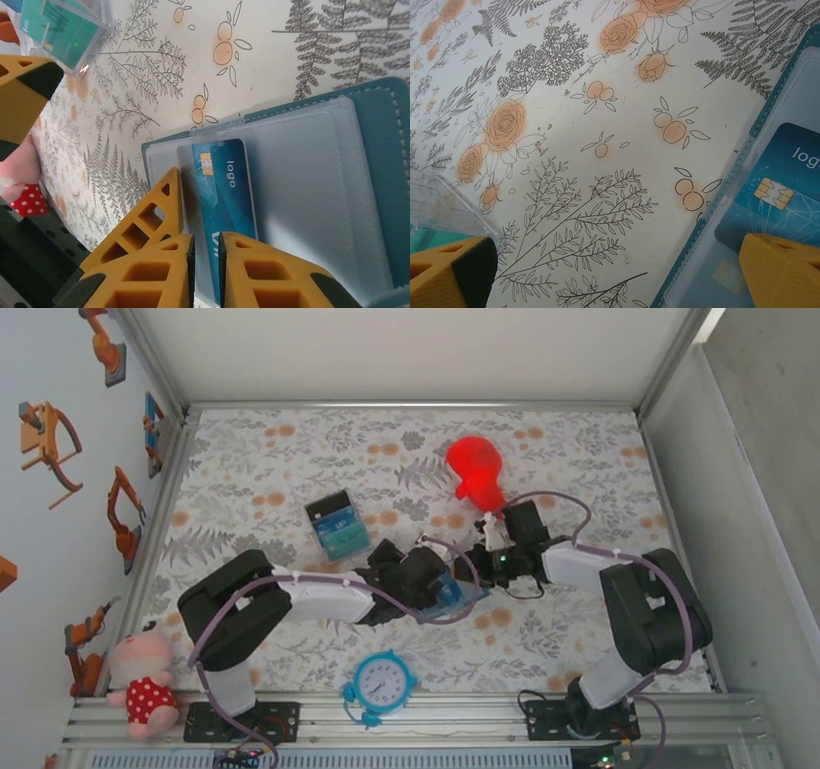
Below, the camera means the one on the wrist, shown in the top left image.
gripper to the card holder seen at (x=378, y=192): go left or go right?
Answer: I'd say right.
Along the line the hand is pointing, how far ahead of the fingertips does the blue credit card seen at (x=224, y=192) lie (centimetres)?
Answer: It's 2.1 centimetres.
